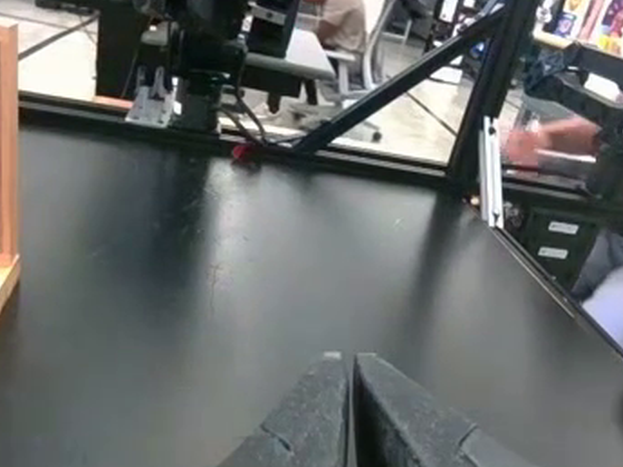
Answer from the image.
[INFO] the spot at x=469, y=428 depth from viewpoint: 7 cm
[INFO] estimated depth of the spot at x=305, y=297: 48 cm
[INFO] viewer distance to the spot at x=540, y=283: 61 cm
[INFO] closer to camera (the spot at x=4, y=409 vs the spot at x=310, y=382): The spot at x=310, y=382
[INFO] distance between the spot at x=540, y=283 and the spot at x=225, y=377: 39 cm
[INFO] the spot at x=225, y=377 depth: 36 cm
